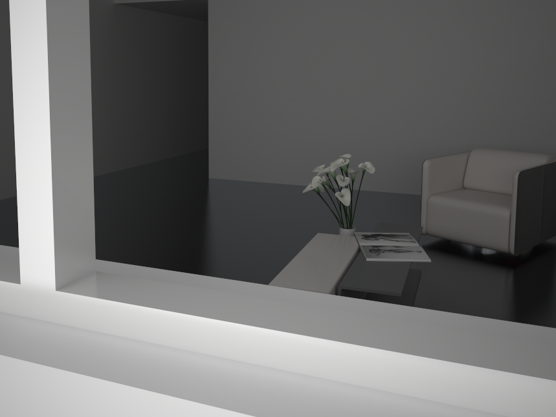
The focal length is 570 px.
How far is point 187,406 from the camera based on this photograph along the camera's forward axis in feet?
4.50

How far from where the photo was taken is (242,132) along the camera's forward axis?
7021 mm

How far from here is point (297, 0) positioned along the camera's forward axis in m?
6.42

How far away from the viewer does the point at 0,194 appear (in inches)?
234

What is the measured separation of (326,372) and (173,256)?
343 centimetres

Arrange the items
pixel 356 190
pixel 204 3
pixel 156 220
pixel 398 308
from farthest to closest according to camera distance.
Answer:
pixel 204 3
pixel 356 190
pixel 156 220
pixel 398 308

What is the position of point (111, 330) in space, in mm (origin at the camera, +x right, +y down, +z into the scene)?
(-283, 205, 997)

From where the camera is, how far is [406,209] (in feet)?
18.9

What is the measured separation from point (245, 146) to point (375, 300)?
13.0 ft

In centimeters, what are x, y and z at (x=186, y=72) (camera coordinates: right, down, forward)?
(-152, -225, 924)

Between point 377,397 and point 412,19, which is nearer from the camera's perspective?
point 377,397

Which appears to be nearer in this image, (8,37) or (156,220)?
(156,220)

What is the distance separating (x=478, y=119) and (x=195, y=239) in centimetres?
334

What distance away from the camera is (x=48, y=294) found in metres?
1.03

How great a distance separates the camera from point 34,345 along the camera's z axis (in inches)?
37.7

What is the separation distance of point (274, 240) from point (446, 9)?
127 inches

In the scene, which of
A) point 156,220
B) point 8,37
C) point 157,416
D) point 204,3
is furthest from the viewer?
point 204,3

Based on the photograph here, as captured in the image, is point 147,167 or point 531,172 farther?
point 147,167

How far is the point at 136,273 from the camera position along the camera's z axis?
129cm

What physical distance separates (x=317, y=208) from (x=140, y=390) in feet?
14.4

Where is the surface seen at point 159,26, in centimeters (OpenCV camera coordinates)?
(-179, -274, 833)

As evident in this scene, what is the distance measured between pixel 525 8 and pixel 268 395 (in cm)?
589

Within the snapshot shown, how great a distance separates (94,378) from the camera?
4.78 ft
